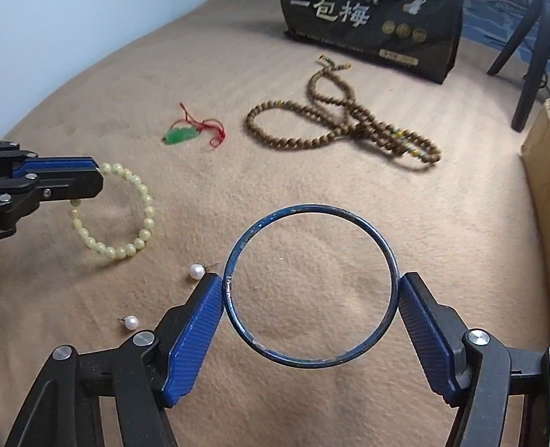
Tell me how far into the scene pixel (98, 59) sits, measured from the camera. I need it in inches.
16.3

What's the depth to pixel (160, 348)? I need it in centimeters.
7.5

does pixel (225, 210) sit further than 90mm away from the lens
yes

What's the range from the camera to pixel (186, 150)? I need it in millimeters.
240

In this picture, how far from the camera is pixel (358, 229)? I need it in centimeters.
18.0

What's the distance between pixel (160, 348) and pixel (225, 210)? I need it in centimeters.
13.2

